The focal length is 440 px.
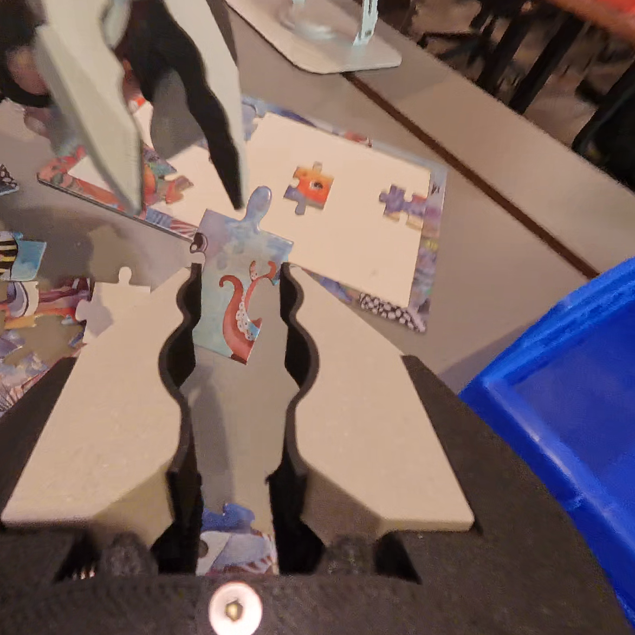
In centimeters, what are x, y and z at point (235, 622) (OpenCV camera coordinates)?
(-1.1, 3.7, 5.2)

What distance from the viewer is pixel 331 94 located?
1.588 ft

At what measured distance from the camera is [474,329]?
13.08 inches

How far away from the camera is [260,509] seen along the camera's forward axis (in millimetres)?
212

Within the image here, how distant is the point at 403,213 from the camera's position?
15.34 inches

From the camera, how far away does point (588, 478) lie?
22.1cm

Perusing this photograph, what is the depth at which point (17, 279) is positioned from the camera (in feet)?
0.78

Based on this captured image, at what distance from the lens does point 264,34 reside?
1.711ft

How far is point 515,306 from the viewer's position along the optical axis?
0.36 metres

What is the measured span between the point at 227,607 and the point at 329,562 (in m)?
0.01

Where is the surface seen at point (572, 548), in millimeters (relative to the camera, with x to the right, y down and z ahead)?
(33, 32, 68)

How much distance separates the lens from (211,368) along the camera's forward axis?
246mm

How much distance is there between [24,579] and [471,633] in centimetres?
5.3

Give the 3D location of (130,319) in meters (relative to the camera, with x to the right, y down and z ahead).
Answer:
(-0.046, 0.001, 0.098)
